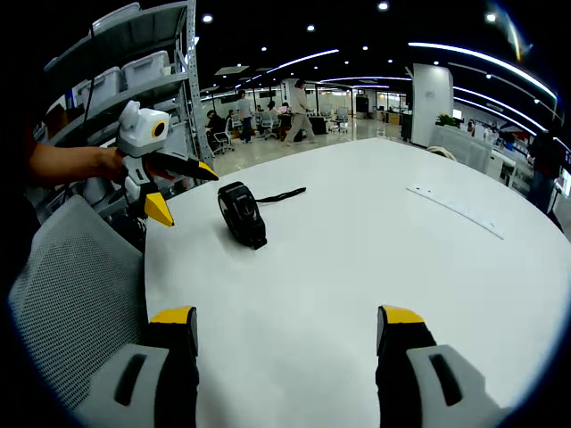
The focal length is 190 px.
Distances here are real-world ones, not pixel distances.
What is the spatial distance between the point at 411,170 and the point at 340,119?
5.70 m

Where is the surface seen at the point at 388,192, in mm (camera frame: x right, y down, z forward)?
(232, -65, 394)

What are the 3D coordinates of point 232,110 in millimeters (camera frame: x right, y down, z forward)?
(-1920, -3743, 5422)

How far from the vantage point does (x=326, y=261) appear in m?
0.25

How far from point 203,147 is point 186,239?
0.76 meters

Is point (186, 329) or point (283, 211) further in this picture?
point (283, 211)

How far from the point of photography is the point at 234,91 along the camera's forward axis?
210.65 inches

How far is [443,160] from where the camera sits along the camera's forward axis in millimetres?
622

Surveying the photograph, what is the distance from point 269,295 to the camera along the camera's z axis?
211 millimetres

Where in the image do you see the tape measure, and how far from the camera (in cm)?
[243,212], 26.2 cm

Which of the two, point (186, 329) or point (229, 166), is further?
point (229, 166)

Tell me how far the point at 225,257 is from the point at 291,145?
4315mm

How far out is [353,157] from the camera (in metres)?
0.63

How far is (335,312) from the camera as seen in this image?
7.19 inches

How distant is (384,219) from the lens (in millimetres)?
309

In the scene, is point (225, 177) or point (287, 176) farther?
point (225, 177)

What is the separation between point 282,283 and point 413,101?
18.395 feet

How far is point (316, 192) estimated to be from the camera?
0.42 metres
